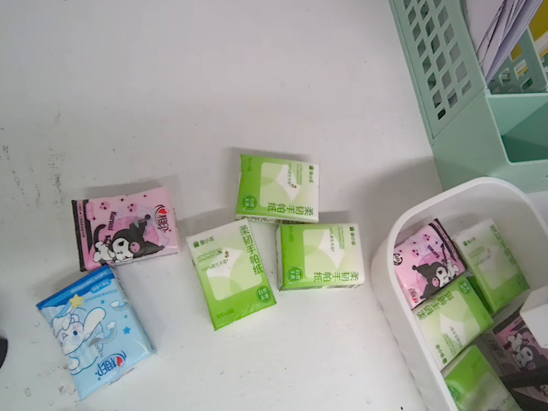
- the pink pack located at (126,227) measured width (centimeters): 5
